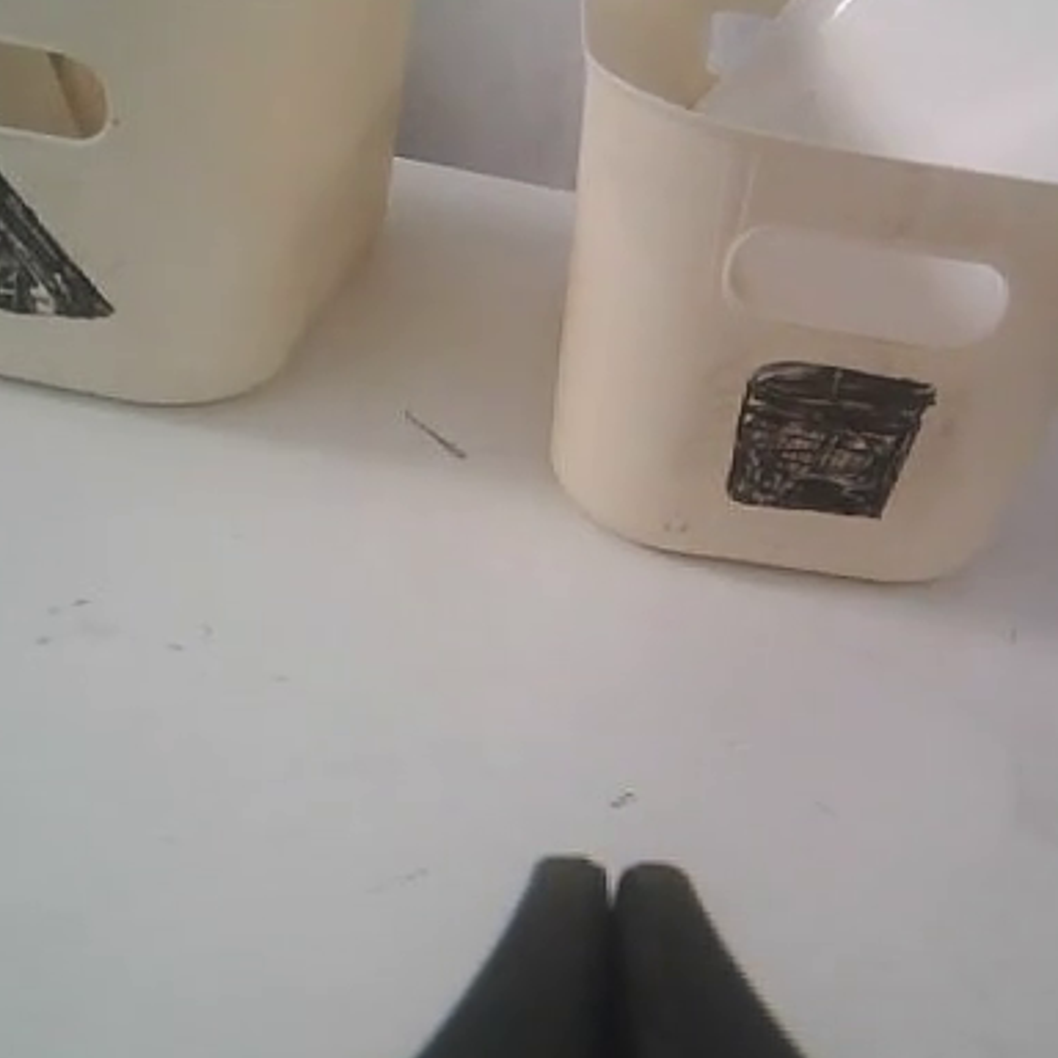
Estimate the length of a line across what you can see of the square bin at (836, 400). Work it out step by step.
Actual size ≈ 15.4 cm
Opposite edges: (579, 204), (1050, 413)
Size in pixels = sqrt((1050 - 579)^2 + (413 - 204)^2) = 515 px
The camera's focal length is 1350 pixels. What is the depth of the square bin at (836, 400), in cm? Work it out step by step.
Distance from the camera = focal length * actual size / size in pixels = 1350 * 15.4 / 515 = 40.4 cm
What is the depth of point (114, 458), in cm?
46.7
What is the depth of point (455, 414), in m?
0.526
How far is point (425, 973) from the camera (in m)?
0.313
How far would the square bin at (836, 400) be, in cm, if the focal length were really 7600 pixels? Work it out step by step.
Distance from the camera = focal length * actual size / size in pixels = 7600 * 15.4 / 515 = 227.3 cm
